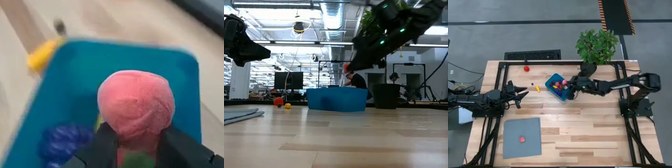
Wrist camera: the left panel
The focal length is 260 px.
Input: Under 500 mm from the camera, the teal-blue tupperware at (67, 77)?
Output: yes
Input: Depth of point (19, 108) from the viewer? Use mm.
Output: 275
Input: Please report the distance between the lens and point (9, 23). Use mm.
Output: 372
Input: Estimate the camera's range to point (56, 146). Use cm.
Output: 19.6
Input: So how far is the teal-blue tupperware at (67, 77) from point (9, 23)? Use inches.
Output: 6.8
